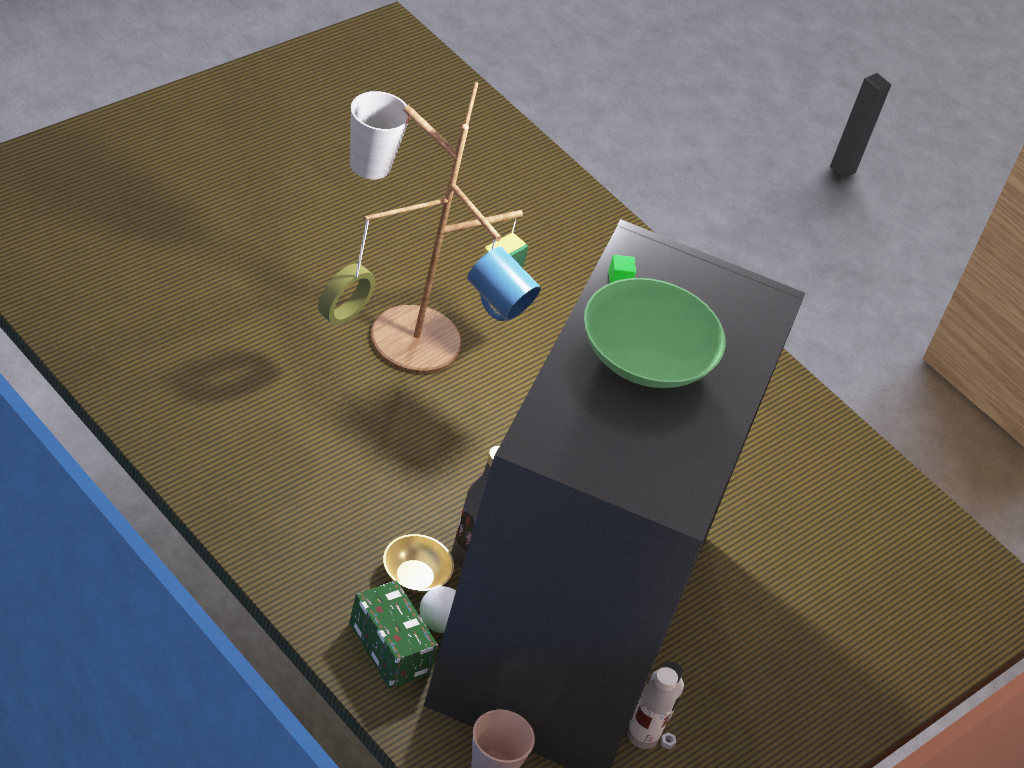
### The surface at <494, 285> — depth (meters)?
3.21

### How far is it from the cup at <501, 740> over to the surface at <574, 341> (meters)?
0.58

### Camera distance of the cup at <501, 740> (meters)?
3.00

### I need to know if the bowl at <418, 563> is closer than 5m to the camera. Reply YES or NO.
YES

